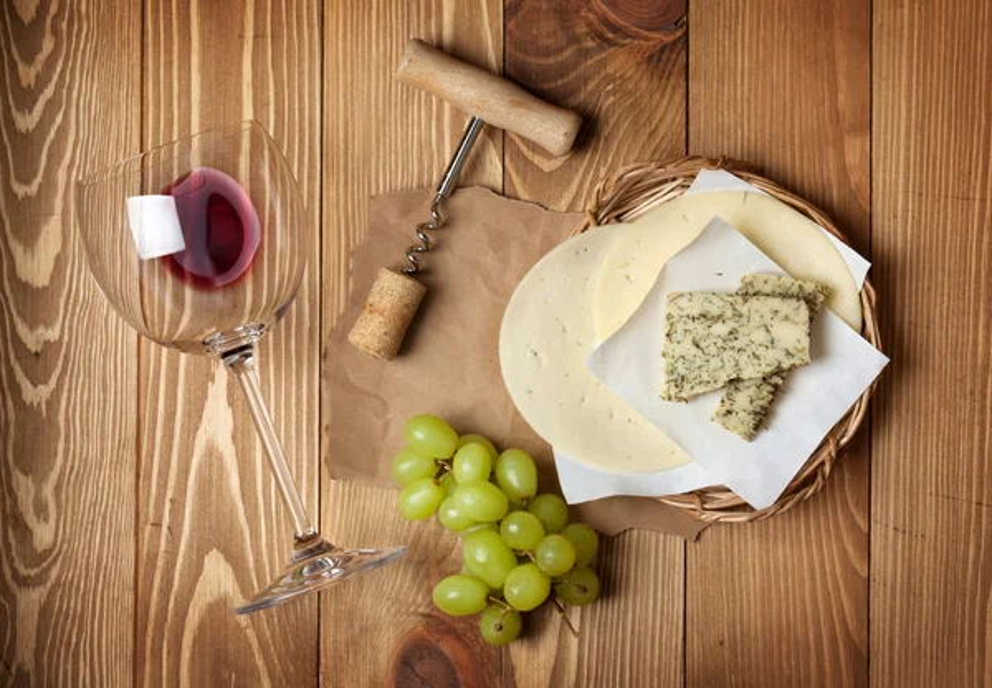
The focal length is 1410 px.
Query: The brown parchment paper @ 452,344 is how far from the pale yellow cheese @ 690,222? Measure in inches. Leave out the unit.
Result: 6
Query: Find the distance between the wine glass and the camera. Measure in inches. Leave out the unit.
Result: 26
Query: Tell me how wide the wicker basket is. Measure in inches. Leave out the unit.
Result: 7
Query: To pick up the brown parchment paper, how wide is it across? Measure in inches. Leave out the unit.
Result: 7
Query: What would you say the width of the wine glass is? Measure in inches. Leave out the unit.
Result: 4
